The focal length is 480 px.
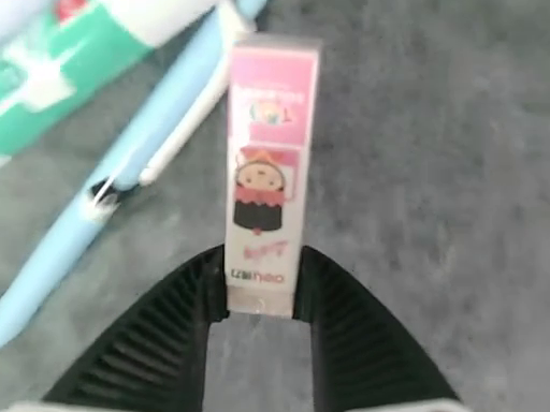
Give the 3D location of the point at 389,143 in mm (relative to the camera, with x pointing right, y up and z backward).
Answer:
(32, 18, -134)

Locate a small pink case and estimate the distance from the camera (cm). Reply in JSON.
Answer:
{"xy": [268, 175], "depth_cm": 10.8}

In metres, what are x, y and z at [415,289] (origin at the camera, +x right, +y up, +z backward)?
(0.045, -0.027, -0.155)

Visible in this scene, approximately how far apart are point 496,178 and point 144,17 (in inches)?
4.06

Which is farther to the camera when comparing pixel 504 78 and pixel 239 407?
pixel 239 407

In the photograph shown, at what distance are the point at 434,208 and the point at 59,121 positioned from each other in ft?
0.360

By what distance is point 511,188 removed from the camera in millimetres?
138

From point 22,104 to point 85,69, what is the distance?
18 mm

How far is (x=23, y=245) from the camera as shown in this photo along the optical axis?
15.4 centimetres

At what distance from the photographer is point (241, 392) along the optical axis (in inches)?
6.93

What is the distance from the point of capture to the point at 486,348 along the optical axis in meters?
0.164

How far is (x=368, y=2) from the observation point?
11.8 centimetres

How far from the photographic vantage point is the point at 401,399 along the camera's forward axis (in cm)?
8.2

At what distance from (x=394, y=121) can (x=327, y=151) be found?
0.020m

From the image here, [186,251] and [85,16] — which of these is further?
[186,251]

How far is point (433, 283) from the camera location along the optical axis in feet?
0.504

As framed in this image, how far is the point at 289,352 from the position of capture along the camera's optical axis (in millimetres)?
168

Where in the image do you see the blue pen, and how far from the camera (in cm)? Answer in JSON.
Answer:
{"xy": [124, 175], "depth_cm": 13.2}

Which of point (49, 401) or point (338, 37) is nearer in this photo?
point (49, 401)
